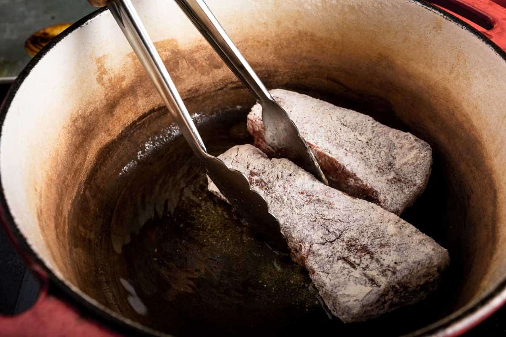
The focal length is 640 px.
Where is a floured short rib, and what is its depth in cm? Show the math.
Pixel: (342, 240)
Endpoints: (225, 153), (421, 298)
Apparent size = sqrt((421 - 225)**2 + (298 - 153)**2) = 244 px
Physical size ~ 14.0 cm
Depth = focal length * physical size / apparent size = 640 * 14.0 / 244 = 36.7 cm
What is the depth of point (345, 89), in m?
0.455
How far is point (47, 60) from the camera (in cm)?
36.4
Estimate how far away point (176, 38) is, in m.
0.436
